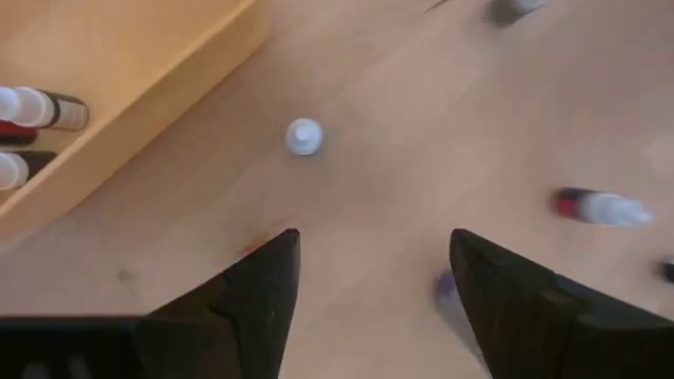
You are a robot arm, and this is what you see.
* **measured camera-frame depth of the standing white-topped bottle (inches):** 6
